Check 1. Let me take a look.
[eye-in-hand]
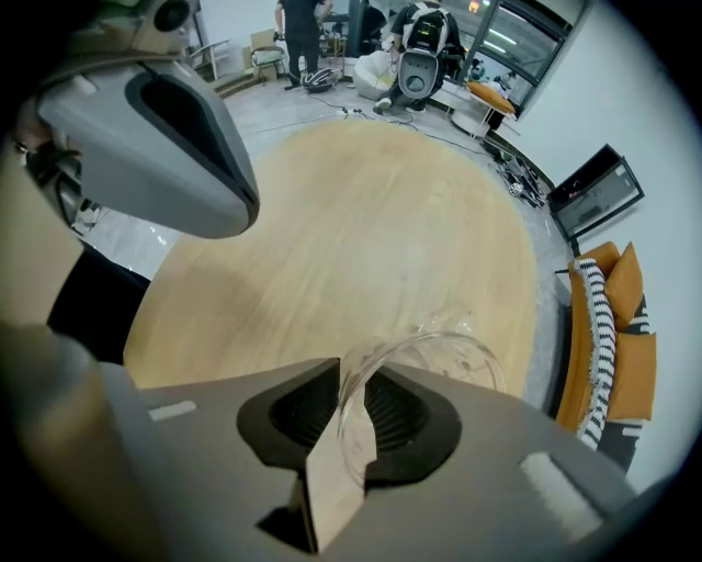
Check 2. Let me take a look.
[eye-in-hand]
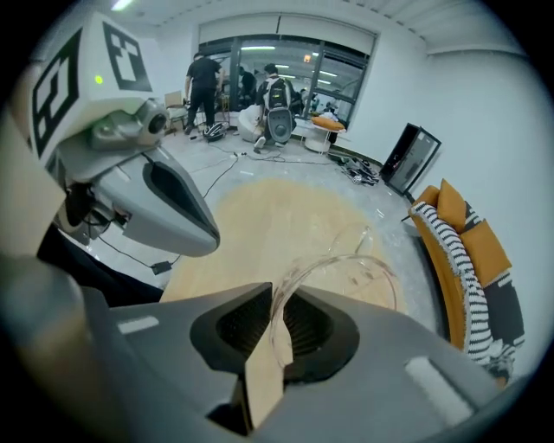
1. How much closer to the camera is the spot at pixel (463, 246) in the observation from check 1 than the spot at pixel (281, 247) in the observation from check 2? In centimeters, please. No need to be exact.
11 centimeters.
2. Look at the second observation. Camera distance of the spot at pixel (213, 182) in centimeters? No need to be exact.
113 centimeters.
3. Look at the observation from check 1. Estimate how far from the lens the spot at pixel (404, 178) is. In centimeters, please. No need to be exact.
21 centimeters.
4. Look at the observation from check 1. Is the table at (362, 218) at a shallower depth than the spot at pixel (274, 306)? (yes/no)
No.
